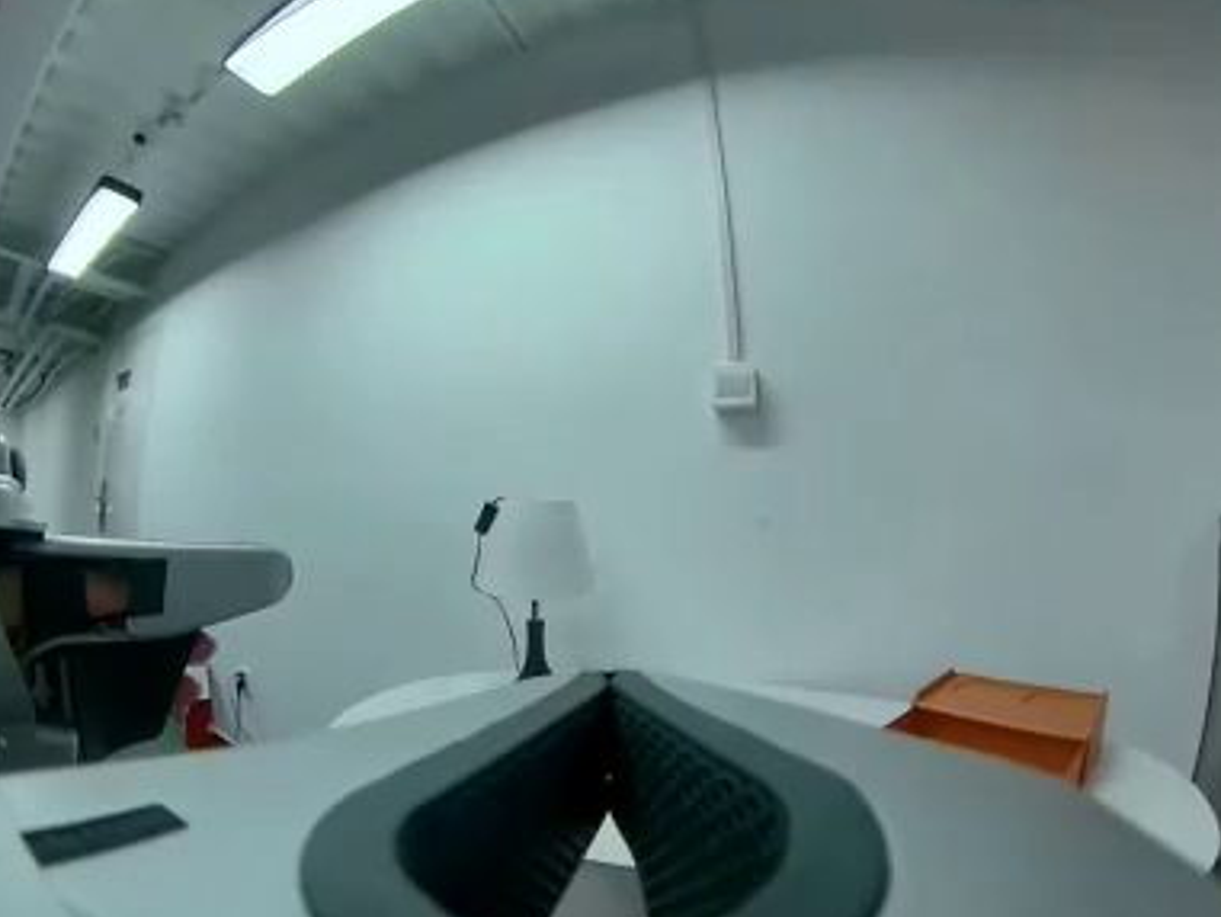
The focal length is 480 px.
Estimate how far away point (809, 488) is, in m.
0.877
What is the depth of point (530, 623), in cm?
86.6
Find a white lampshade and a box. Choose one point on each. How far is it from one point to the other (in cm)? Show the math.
White lampshade: at (539, 559), depth: about 81.4 cm
Box: at (1017, 713), depth: about 45.5 cm
Offset in the image plane: about 65.4 cm
Depth offset = 81.4 - 45.5 = 35.9 cm
Distance = sqrt(offset in the image plane^2 + depth offset^2) = sqrt(65.4^2 + 35.9^2) = 74.6 cm
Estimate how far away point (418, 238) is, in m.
1.386
